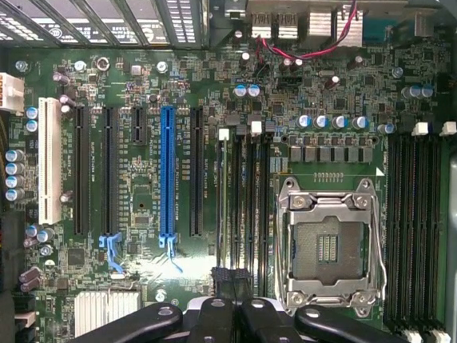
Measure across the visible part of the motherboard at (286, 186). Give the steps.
True span ≈ 31.8 cm
Edge pixels: (16, 199), (447, 179)
Span in the image = √((447 − 16)² + (199 − 179)²) = 431 px
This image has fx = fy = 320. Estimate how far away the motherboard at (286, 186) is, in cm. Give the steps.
Distance from the camera = focal length × true span ÷ span in the image = 320 × 31.8 ÷ 431 = 23.6 cm
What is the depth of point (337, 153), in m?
0.22
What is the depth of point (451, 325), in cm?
23.0
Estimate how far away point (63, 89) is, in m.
0.23
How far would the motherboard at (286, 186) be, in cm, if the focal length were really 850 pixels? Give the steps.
Distance from the camera = focal length × true span ÷ span in the image = 850 × 31.8 ÷ 431 = 62.7 cm
